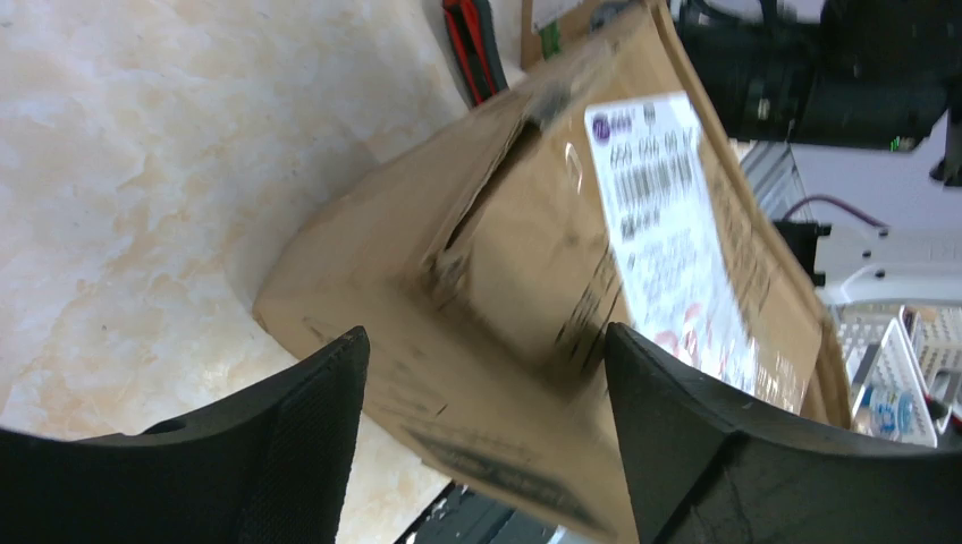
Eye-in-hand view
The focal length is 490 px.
forward reach from fingertips to the white shipping label at x=642, y=130	6 centimeters.
lateral correction for the white shipping label at x=642, y=130	Right.
range to the box at x=458, y=257	12 centimeters.
